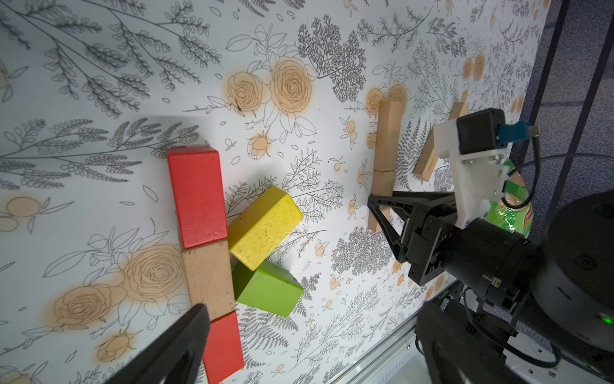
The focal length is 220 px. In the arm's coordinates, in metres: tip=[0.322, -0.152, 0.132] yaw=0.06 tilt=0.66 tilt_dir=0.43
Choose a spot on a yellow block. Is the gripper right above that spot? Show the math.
Yellow block: at (265, 223)
Going straight down, the gripper lands at: (244, 239)
Error right in the image ~ 0.017 m
Error up in the image ~ 0.008 m
Image right, in the arm's axes = (cos(yaw), sin(yaw)) = (cos(0.06), sin(0.06)) = (0.998, 0.060)
Image up, in the arm's axes = (-sin(yaw), cos(yaw)) = (-0.060, 0.998)
Move = error right * image right + error up * image up = 0.017 * (0.998, 0.060) + 0.008 * (-0.060, 0.998) = (0.016, 0.009) m
New position = tip + move = (0.322, -0.152) + (0.016, 0.009) = (0.338, -0.143) m
Distance to move = sqrt(0.016**2 + 0.009**2) = 0.018 m
Lined up (within 0.02 m)? 0.018 < 0.02, so yes
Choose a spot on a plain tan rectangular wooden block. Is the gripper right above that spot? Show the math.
Plain tan rectangular wooden block: at (205, 259)
Going straight down, the gripper lands at: (244, 239)
Error right in the image ~ -0.027 m
Error up in the image ~ -0.006 m
Image right, in the arm's axes = (cos(yaw), sin(yaw)) = (cos(0.06), sin(0.06)) = (0.998, 0.060)
Image up, in the arm's axes = (-sin(yaw), cos(yaw)) = (-0.060, 0.998)
Move = error right * image right + error up * image up = -0.027 * (0.998, 0.060) + (-0.006) * (-0.060, 0.998) = (-0.027, -0.008) m
New position = tip + move = (0.322, -0.152) + (-0.027, -0.008) = (0.295, -0.160) m
Distance to move = sqrt((-0.027)**2 + (-0.008)**2) = 0.028 m
Lined up (within 0.02 m)? 0.028 >= 0.02, so no
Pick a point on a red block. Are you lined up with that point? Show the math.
Red block: at (192, 162)
Going straight down, the gripper lands at: (244, 239)
Error right in the image ~ -0.028 m
Error up in the image ~ 0.057 m
Image right, in the arm's axes = (cos(yaw), sin(yaw)) = (cos(0.06), sin(0.06)) = (0.998, 0.060)
Image up, in the arm's axes = (-sin(yaw), cos(yaw)) = (-0.060, 0.998)
Move = error right * image right + error up * image up = -0.028 * (0.998, 0.060) + 0.057 * (-0.060, 0.998) = (-0.031, 0.055) m
New position = tip + move = (0.322, -0.152) + (-0.031, 0.055) = (0.291, -0.097) m
Distance to move = sqrt((-0.031)**2 + 0.055**2) = 0.063 m
Lined up (within 0.02 m)? 0.063 >= 0.02, so no
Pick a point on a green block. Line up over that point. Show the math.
Green block: at (267, 288)
Going straight down, the gripper lands at: (244, 239)
Error right in the image ~ 0.016 m
Error up in the image ~ -0.048 m
Image right, in the arm's axes = (cos(yaw), sin(yaw)) = (cos(0.06), sin(0.06)) = (0.998, 0.060)
Image up, in the arm's axes = (-sin(yaw), cos(yaw)) = (-0.060, 0.998)
Move = error right * image right + error up * image up = 0.016 * (0.998, 0.060) + (-0.048) * (-0.060, 0.998) = (0.019, -0.047) m
New position = tip + move = (0.322, -0.152) + (0.019, -0.047) = (0.341, -0.199) m
Distance to move = sqrt(0.019**2 + (-0.047)**2) = 0.051 m
Lined up before the move (within 0.02 m)? 0.051 >= 0.02, so no
